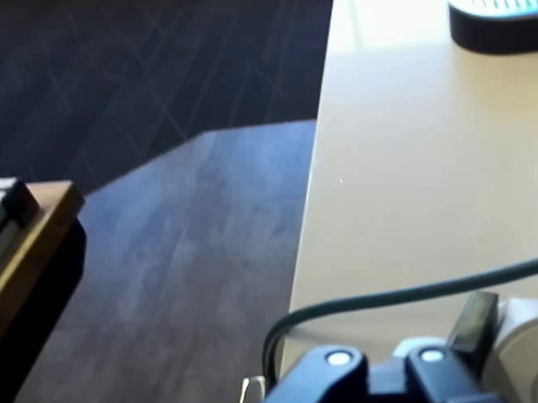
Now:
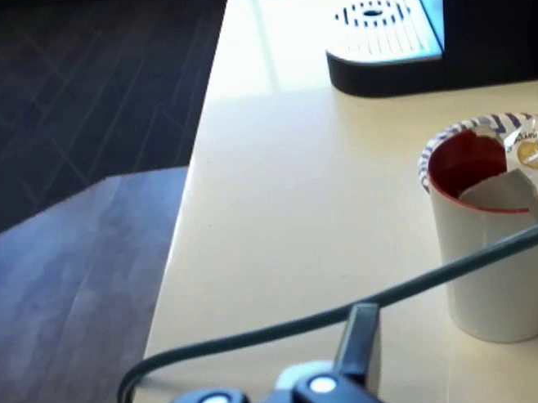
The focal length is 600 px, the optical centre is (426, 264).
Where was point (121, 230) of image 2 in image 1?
[217, 183]
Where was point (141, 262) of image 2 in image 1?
[235, 216]
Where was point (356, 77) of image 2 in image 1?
[477, 32]
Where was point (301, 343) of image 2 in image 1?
[439, 305]
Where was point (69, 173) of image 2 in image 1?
[168, 127]
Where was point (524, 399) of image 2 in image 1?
out of view
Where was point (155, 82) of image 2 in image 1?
[248, 38]
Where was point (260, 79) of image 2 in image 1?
[378, 36]
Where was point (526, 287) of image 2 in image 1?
out of view
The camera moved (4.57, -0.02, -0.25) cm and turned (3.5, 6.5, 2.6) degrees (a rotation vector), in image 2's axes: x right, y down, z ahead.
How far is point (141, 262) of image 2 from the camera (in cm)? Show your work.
In image 1: (235, 216)
Lens distortion: small
With the camera's turn undone = (235, 216) rotated by (-3.5, -6.5, -2.6) degrees = (156, 262)
Shift in x = 156 - 141 = 15 px
Pixels from centre = 156 - 426 = -270 px
Depth = (focal length * move right - pixels from centre * move ahead) / shift = (600 * 4.57 - (-270) * (-0.25)) / 15 = (2742 - 67.5) / 15 = 2674.5 / 15 = 178.3 cm
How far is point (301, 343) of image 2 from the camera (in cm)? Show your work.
In image 1: (439, 305)
Lens distortion: small
With the camera's turn undone = (439, 305) rotated by (-3.5, -6.5, -2.6) degrees = (373, 343)
Shift in x = 373 - 301 = 72 px
Pixels from centre = 373 - 426 = -53 px
Depth = (focal length * move right - pixels from centre * move ahead) / shift = (600 * 4.57 - (-53) * (-0.25)) / 72 = (2742 - 13.25) / 72 = 2728.75 / 72 = 37.9 cm
